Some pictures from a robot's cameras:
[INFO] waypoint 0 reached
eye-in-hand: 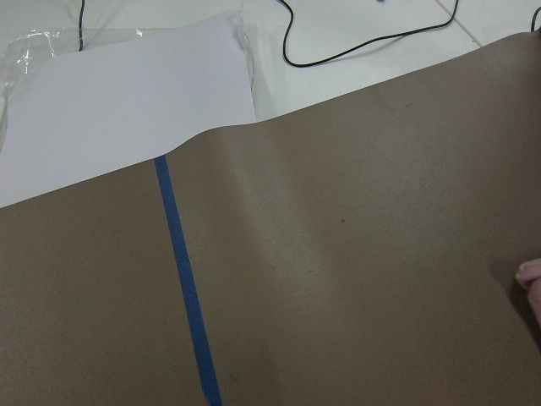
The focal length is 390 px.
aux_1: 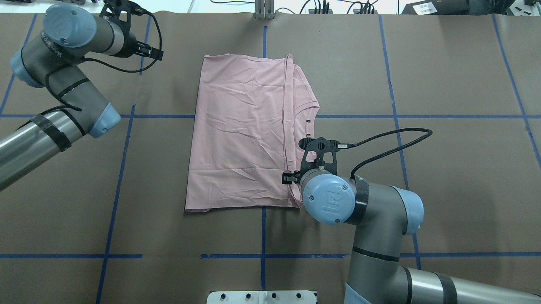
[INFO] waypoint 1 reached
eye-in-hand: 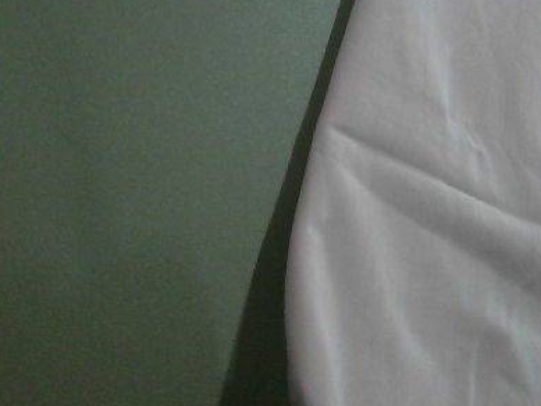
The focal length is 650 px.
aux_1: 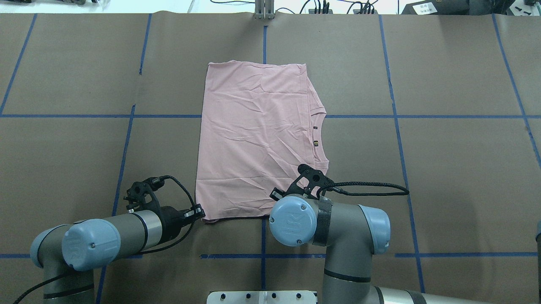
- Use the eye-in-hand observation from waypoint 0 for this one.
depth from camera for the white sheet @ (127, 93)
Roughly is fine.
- 52cm
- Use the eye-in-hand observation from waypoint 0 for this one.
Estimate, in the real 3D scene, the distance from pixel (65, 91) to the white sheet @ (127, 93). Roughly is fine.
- 9cm
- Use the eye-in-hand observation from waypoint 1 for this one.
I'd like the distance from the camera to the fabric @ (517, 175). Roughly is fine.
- 22cm
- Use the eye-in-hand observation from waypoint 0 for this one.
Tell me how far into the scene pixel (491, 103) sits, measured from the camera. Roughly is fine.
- 33cm
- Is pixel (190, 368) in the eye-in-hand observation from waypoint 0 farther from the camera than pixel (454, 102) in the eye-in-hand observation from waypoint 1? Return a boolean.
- true
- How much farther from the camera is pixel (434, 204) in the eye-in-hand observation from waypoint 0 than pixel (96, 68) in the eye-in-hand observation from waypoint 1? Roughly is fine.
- 13cm
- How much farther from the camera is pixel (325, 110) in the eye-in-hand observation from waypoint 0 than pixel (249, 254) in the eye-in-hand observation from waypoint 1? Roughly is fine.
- 17cm
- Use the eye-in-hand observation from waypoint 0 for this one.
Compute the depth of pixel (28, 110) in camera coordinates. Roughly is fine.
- 53cm
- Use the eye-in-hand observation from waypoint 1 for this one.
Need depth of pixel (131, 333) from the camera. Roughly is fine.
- 16cm
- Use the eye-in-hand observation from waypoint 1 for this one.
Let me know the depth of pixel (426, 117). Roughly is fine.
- 20cm
